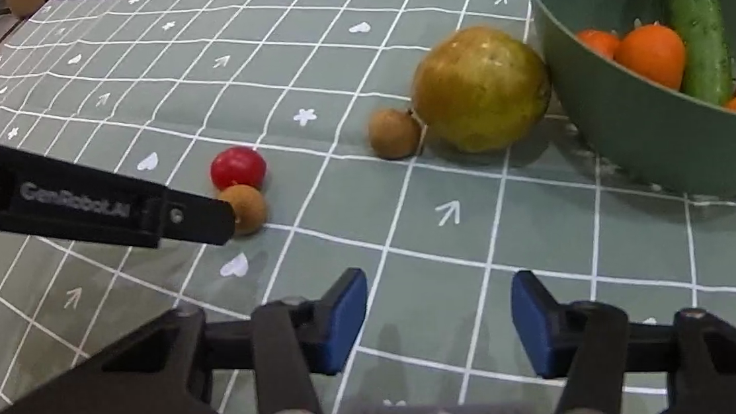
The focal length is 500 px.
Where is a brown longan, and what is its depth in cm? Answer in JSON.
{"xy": [395, 133], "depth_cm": 25.4}
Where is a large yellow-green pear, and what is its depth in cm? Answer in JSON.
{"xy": [481, 88], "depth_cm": 22.2}
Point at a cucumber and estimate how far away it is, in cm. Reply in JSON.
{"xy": [695, 22], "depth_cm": 24.4}
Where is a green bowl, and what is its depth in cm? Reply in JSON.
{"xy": [613, 128], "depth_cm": 21.3}
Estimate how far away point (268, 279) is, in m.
0.222
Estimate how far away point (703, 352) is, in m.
0.072
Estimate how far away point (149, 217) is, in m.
0.124
